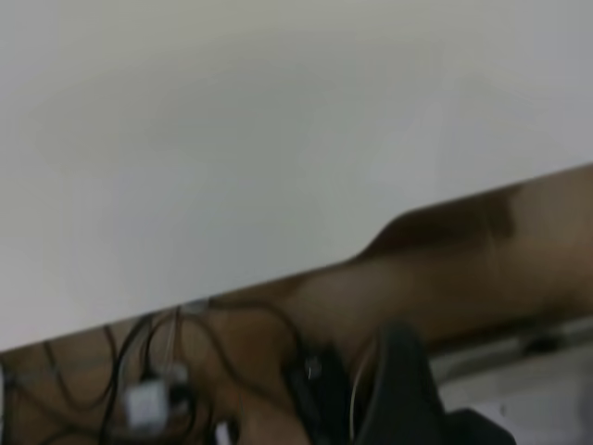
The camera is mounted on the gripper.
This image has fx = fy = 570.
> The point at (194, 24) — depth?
Estimated at 0.457 m.
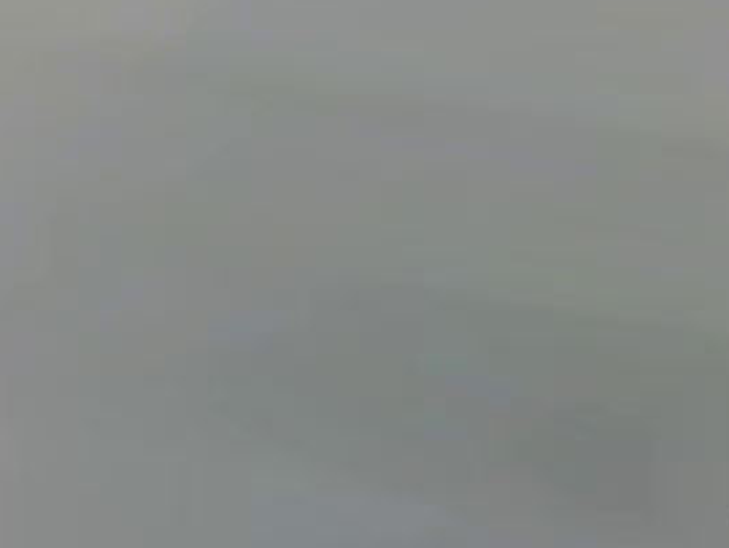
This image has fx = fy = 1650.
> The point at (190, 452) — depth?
Estimated at 0.487 m.
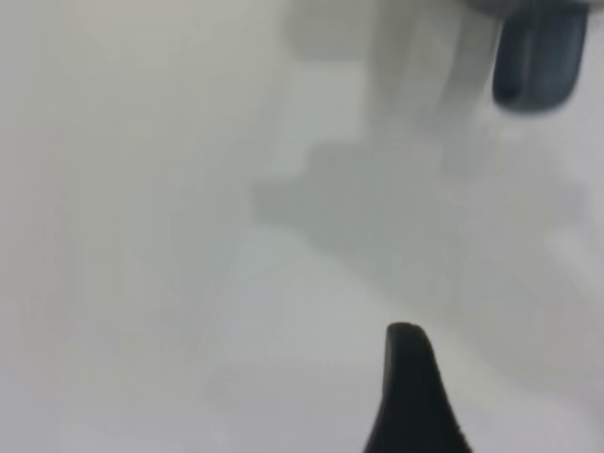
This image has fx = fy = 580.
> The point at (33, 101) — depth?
Estimated at 0.317 m.
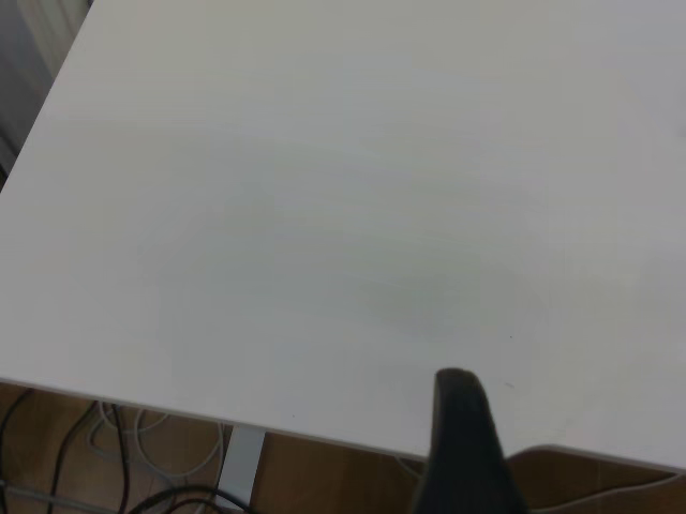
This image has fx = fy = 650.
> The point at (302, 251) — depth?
Estimated at 0.509 m.
